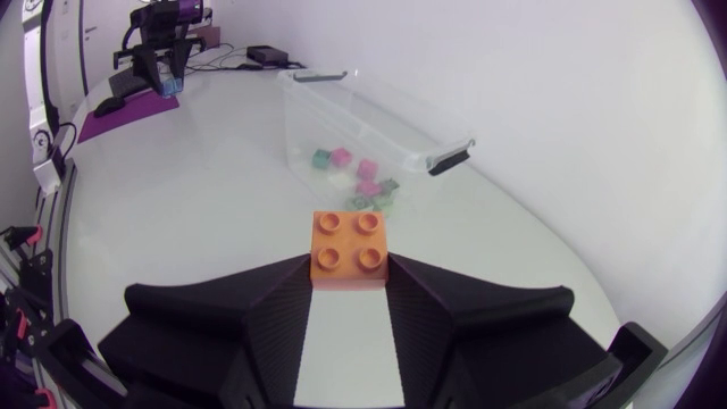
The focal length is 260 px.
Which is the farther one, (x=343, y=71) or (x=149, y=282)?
(x=343, y=71)

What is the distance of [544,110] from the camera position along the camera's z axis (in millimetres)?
451

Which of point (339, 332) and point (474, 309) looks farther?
point (339, 332)

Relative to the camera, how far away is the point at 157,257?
269 millimetres

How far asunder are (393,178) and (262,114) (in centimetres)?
48.7

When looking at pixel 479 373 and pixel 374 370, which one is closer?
pixel 479 373

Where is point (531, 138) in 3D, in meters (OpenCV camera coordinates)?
(0.422, -0.127, 0.500)

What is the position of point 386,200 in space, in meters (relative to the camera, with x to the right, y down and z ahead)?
(0.039, 0.010, 0.298)

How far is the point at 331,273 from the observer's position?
9.7 cm

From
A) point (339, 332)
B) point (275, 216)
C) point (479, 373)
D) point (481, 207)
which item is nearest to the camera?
point (479, 373)

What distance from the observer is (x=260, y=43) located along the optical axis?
129.5cm

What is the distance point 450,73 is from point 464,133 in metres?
0.348

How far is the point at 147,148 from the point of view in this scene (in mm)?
431

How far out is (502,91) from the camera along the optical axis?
1.690 feet

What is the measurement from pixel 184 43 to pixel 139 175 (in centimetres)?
26.1

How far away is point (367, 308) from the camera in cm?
29.3

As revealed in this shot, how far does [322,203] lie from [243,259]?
6.27 inches

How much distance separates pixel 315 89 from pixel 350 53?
508 mm

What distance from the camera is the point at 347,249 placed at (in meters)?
0.103

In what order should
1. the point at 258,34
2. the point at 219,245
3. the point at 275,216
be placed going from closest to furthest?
the point at 219,245 → the point at 275,216 → the point at 258,34

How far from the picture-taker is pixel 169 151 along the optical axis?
43.9 cm

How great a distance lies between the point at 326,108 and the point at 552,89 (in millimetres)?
511

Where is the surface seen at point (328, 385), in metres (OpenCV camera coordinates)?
(-0.025, 0.201, 0.211)
